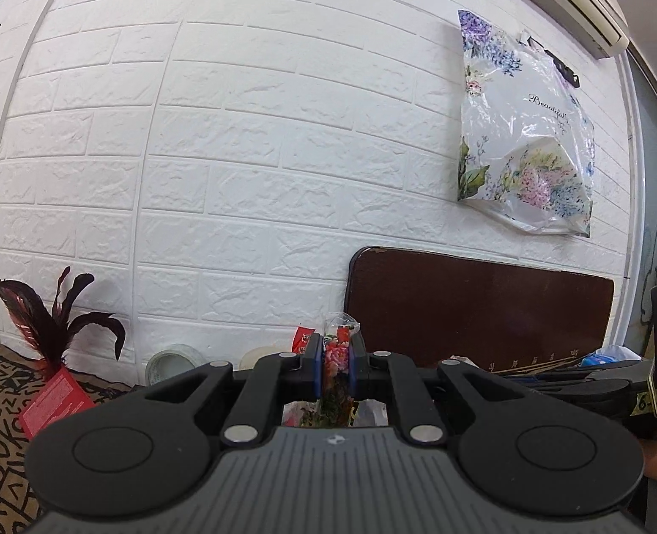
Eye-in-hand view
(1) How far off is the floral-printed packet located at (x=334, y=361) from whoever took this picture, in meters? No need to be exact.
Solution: 0.13 m
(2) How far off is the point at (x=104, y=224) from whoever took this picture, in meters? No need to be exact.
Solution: 0.37 m
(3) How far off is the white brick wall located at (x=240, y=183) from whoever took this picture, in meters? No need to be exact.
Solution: 0.41 m
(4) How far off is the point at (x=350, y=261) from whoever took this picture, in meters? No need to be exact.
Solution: 0.45 m
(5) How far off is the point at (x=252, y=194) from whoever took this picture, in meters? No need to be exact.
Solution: 0.41 m
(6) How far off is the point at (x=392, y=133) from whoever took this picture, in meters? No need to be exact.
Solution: 0.44 m
